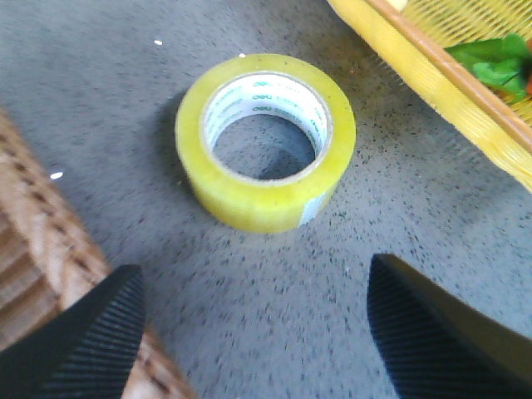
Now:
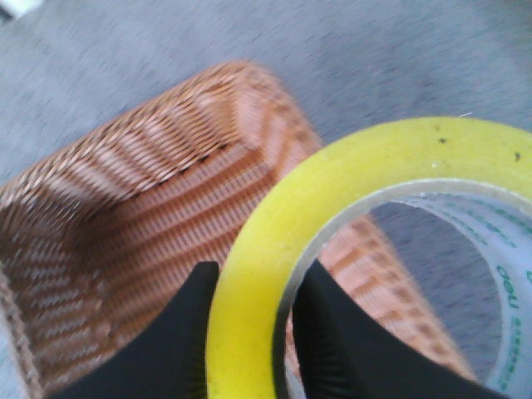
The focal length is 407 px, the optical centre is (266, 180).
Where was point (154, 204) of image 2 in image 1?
out of view
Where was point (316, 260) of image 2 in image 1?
on the gripper
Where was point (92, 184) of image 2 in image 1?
out of view
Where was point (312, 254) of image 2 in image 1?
moved
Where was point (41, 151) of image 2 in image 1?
out of view
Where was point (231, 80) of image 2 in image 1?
out of view
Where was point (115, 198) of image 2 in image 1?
out of view
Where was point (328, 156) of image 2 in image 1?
moved
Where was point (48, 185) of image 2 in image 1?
out of view
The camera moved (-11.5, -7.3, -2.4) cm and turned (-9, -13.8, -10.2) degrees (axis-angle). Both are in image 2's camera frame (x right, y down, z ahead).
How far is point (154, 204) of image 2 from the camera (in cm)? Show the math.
Match in image 1: out of view, so can't triangulate
Depth by eye ≈ 34.0 cm
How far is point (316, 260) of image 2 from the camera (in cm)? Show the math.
Match in image 1: it moves with the camera, so can't triangulate
Depth by eye ≈ 10.0 cm
